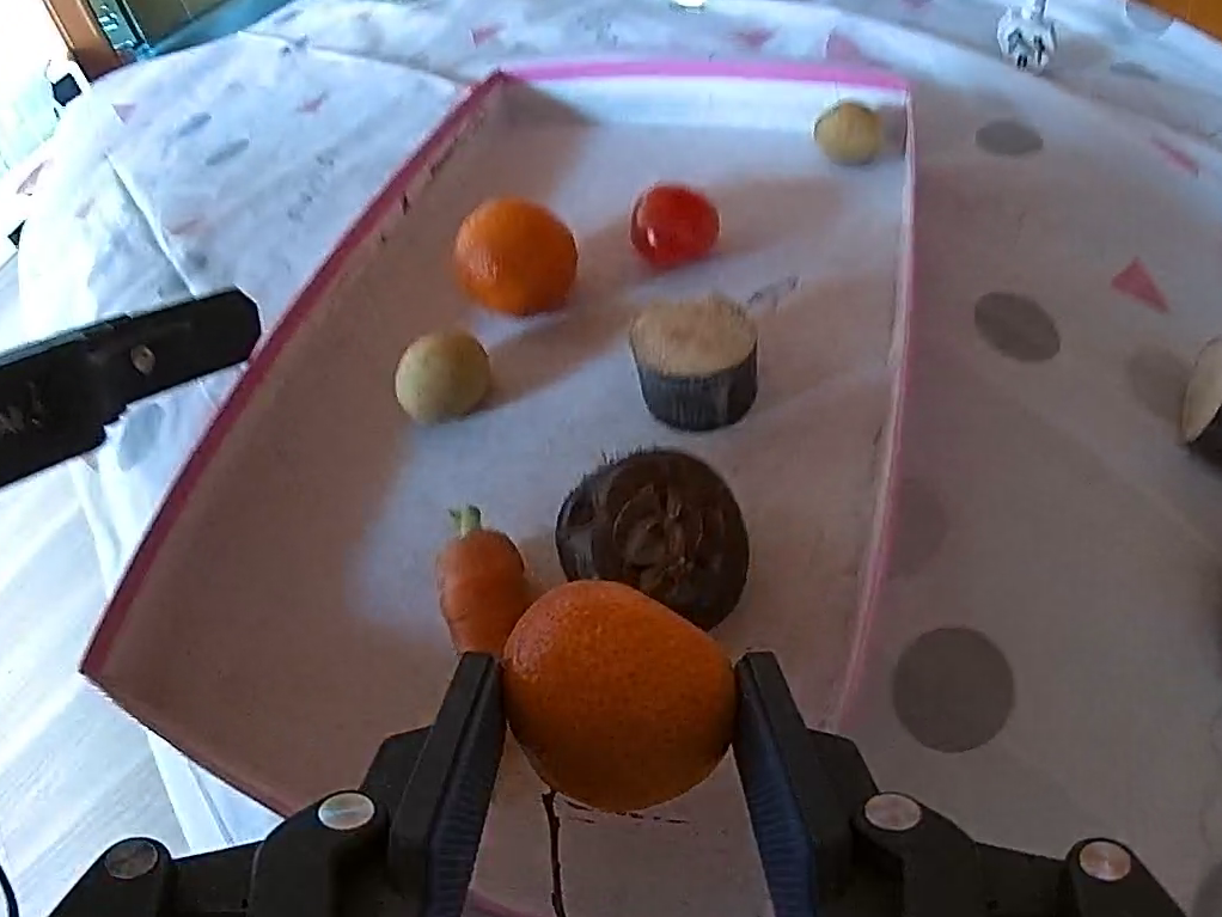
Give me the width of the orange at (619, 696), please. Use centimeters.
3.9 cm
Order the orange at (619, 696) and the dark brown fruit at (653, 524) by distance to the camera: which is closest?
the orange
